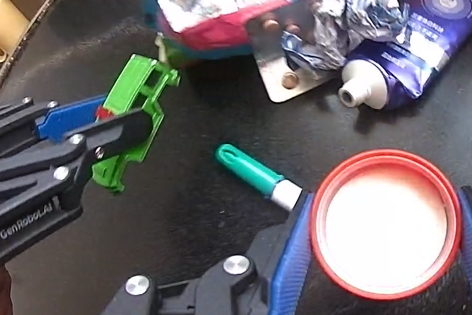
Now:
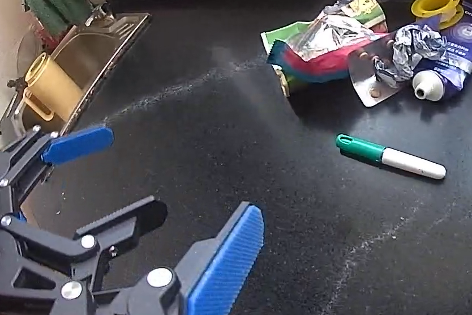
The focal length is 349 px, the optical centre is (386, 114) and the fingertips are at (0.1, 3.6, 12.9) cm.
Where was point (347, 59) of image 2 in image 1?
[245, 28]
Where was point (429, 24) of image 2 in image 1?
out of view
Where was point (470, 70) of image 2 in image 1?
[439, 65]
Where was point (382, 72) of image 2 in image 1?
[294, 54]
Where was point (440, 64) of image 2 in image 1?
[393, 49]
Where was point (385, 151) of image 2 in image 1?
[279, 185]
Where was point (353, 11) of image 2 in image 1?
out of view
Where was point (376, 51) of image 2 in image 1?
[295, 18]
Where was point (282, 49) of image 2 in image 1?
[158, 7]
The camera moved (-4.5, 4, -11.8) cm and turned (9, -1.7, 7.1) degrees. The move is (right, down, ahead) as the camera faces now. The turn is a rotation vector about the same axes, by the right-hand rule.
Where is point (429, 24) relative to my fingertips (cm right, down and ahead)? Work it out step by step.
In image 1: out of view, so can't triangulate
Depth by eye ≈ 33.7 cm
Right of the camera ≈ 4.2 cm
Down from the camera ≈ -8.9 cm
Offset = (right, down, depth) - fingertips = (4.2, -8.9, 33.7) - (0.1, 3.6, 12.9) = (4.1, -12.5, 20.8) cm
Would closing now pinch that exact spot? no
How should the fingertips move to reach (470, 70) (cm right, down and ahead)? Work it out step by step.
In image 1: (439, 65)
Lens distortion: small
With the camera's turn undone = (439, 65) rotated by (-9, 1.7, -7.1) degrees = (446, 113)
Shift in y = 113 - 70 = 43 px
Pixels from centre = 113 - 114 = -1 px
Depth = (focal length * move down - pixels from centre * move ahead) / shift = (349 * 4 - (-1) * (-11.8)) / 43 = (1396 - 11.8) / 43 = 1384.2 / 43 = 32.2 cm
Right of the camera ≈ 7.9 cm
Down from the camera ≈ -4.2 cm
Offset = (right, down, depth) - fingertips = (7.9, -4.2, 32.2) - (0.1, 3.6, 12.9) = (7.8, -7.8, 19.3) cm
Would closing now pinch that exact spot? no
